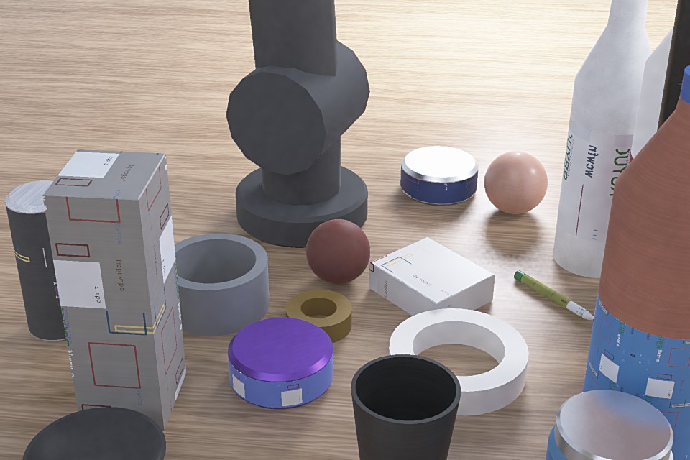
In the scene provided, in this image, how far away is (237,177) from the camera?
114.5 cm

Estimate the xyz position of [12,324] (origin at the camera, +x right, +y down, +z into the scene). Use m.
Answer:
(-0.295, 0.084, 0.894)

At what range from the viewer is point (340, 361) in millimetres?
849

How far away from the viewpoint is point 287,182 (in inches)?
39.58

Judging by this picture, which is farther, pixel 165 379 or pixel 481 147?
pixel 481 147

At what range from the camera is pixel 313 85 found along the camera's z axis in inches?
36.87

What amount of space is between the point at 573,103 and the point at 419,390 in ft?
1.152

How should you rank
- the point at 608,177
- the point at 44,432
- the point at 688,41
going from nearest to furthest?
the point at 688,41 < the point at 44,432 < the point at 608,177

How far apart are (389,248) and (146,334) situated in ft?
1.133

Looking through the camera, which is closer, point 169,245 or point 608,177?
point 169,245

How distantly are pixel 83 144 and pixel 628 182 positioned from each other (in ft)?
2.584

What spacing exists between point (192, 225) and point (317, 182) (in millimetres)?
144

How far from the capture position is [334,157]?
1.011 metres

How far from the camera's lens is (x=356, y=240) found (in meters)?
0.924

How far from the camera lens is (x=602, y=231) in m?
0.939

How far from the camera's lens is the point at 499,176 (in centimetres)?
103.9

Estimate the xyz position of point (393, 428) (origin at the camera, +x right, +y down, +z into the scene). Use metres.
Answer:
(0.031, 0.125, 0.633)
